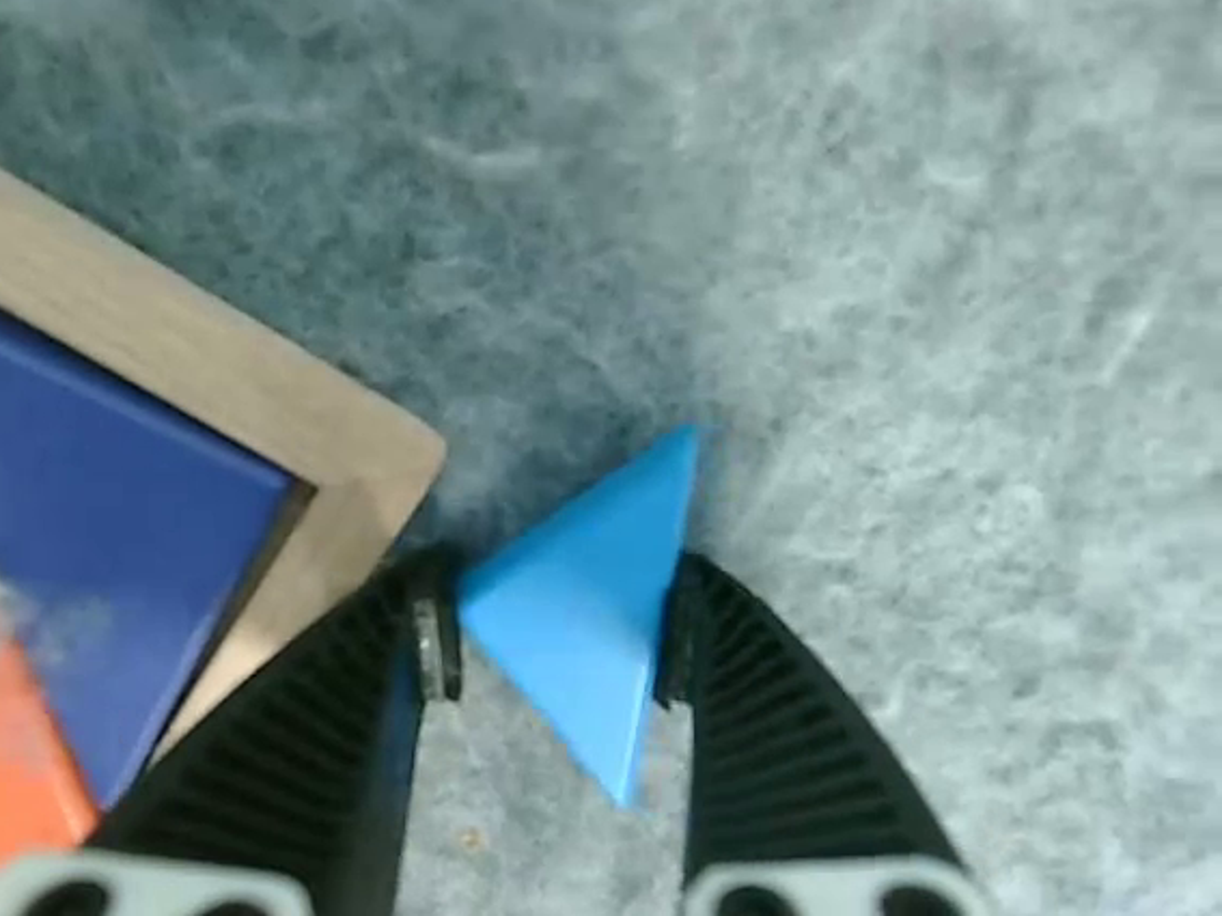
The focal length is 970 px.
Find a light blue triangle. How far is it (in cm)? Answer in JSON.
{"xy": [576, 583], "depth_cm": 11.0}
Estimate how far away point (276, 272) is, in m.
0.108
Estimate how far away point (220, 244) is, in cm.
10.7
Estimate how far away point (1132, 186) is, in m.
0.106
